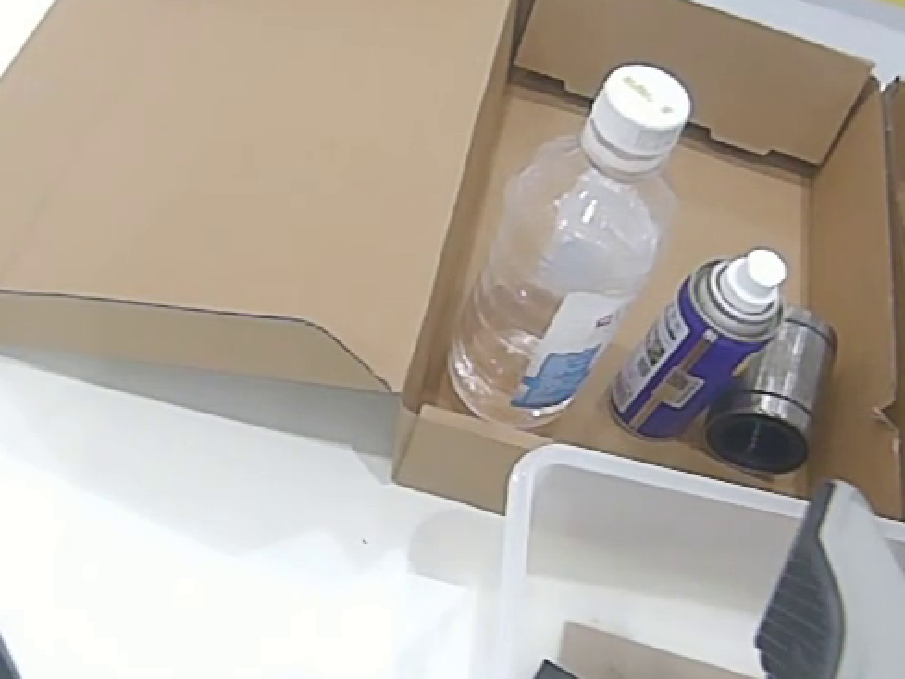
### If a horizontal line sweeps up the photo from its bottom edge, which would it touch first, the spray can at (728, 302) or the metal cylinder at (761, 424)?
the metal cylinder

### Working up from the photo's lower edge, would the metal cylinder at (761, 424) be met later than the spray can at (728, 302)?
no

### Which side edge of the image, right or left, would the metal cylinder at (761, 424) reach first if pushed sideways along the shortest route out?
right

